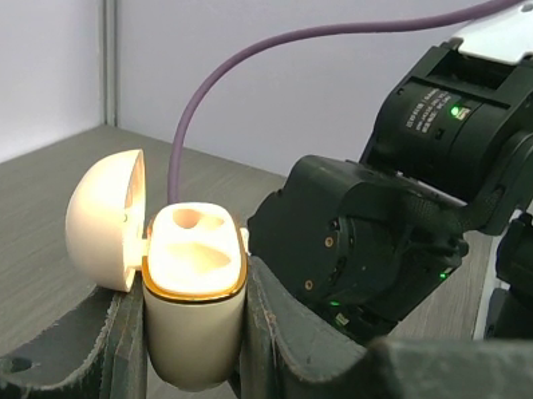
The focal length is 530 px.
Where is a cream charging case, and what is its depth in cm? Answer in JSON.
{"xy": [188, 257], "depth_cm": 11.3}
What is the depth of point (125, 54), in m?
0.998
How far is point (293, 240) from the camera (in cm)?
24.0
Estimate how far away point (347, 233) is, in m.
0.231
